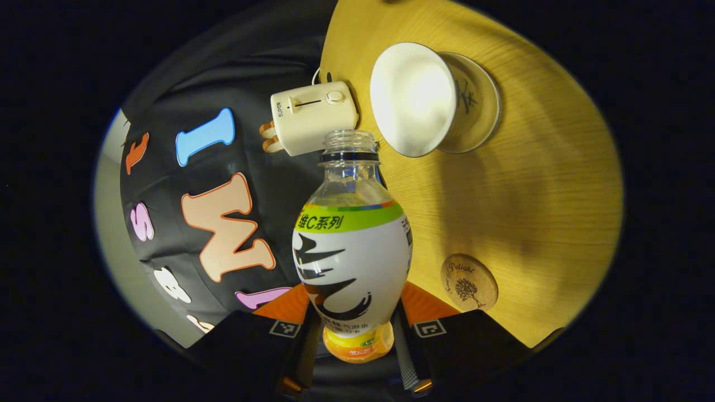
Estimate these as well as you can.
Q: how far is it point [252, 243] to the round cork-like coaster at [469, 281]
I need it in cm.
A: 63.1 cm
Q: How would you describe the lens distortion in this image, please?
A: Strong fisheye distortion with dark corners.
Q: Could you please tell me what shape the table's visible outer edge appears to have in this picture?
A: It appears curved, bulging outward like an arc in this wide-angle view.
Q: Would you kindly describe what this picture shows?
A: A gripper holds an open plastic bottle with a white and green label, near a small toy-like toaster, a white bowl or cup and a round wooden-looking disc on a wooden surface, with colourful letters on a black cloth to the left.
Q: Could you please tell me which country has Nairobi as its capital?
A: Kenya
